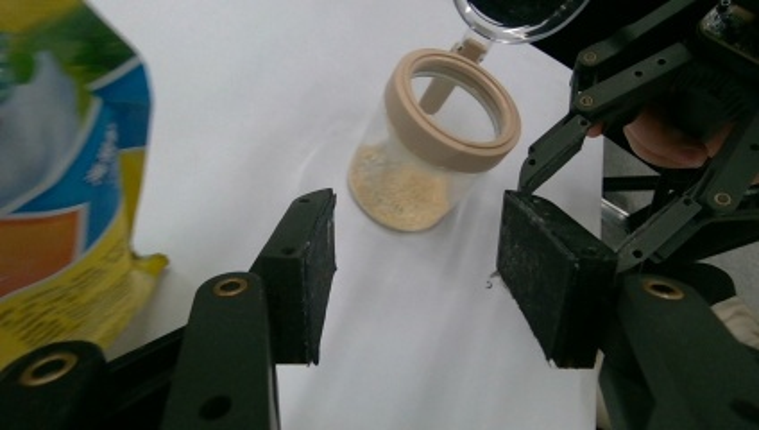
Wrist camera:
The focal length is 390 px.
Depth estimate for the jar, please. 20.3 centimeters
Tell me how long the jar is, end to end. 11.7 centimeters
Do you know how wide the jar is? 7.0 centimeters
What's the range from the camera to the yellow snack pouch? 11.3 centimeters
